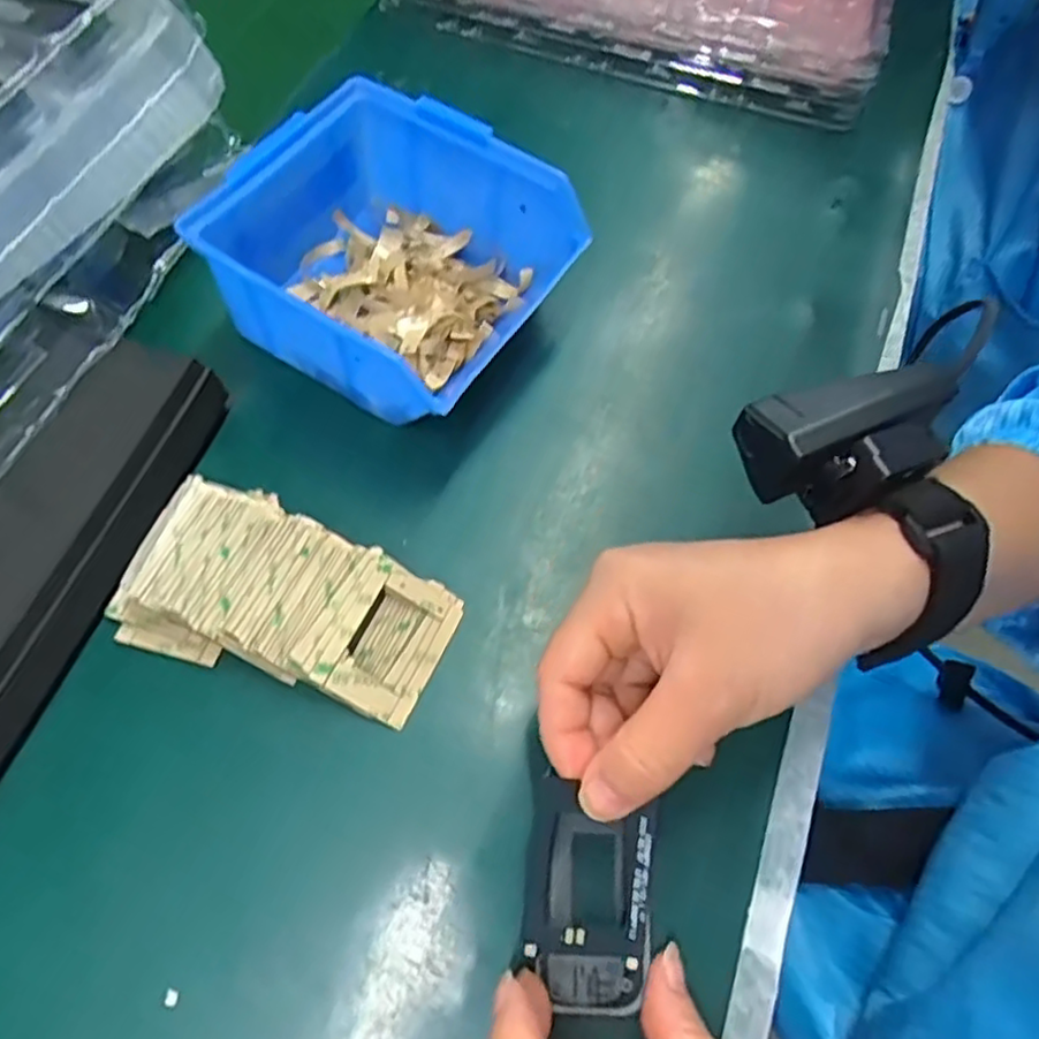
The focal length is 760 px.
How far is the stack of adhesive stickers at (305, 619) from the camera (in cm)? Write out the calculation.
Endpoints: (137, 551), (446, 646)
Real size ≈ 12.5 cm
Size in the image = sqrt((446 - 137)^2 + (646 - 551)^2) = 323 px
Depth = focal length * real size / size in the image = 760 * 12.5 / 323 = 29.4 cm
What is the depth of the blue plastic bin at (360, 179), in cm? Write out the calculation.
Endpoints: (262, 139), (505, 344)
Real size ≈ 14.3 cm
Size in the image = sqrt((505 - 262)^2 + (344 - 139)^2) = 318 px
Depth = focal length * real size / size in the image = 760 * 14.3 / 318 = 34.2 cm
